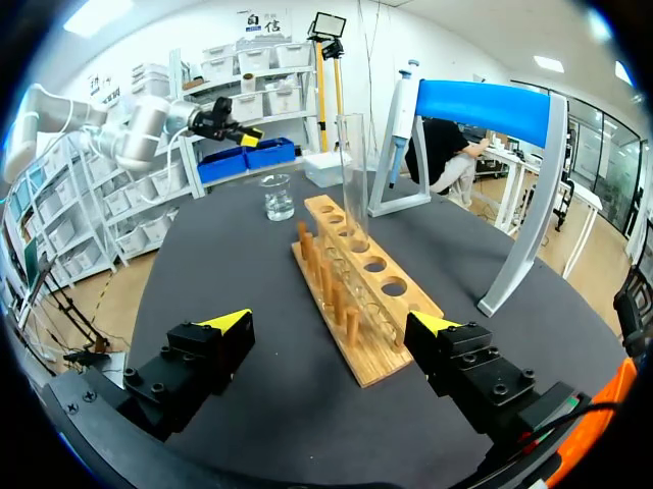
[request] Camera-to-spot at pixel <393, 397> range?
[reply] That's 0.15 m.
[request] Estimate how far from the lens the spot at pixel <270, 171> is.
[reply] Somewhere near 2.06 m.
[request] How far does the spot at pixel <393, 397> sit from the spot at pixel <378, 109>?
[reply] Roughly 2.84 m in a straight line.
[request] What's the length of the vector from the spot at pixel <270, 171> to the spot at pixel <309, 388>?
[reply] About 2.14 m, straight-line.
[request] How far into the scene is the spot at pixel <378, 109>, counting from the camera?
[reply] Roughly 2.32 m.
[request] How much distance separates the camera from the spot at pixel <309, 388>?
[reply] 0.17 m or so.
[request] Compute the depth difference, the spot at pixel <380, 133> minus the spot at pixel <301, 76>.
[reply] The gap is 0.87 m.
[request] distance camera the spot at pixel <210, 281>
[reply] Somewhere near 0.30 m.
